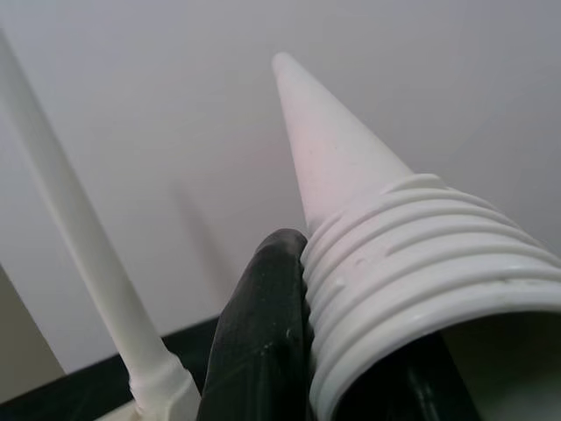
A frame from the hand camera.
**Compare the depth of the surface at [145, 34] and the surface at [320, 279]. Which is farther?
(A) the surface at [145, 34]
(B) the surface at [320, 279]**
(A)

**In terms of distance from the camera, does the surface at [466, 284] exceed the surface at [201, 92]?
(A) Yes
(B) No**
(B)

**In the actual world, the surface at [145, 34] is how far from the surface at [466, 284]?
(A) 17 in
(B) 10 in
(C) 6 in**
(A)

**Is the surface at [321, 335] less than 5.3 in away from where the picture was taken?
(A) Yes
(B) No**
(A)

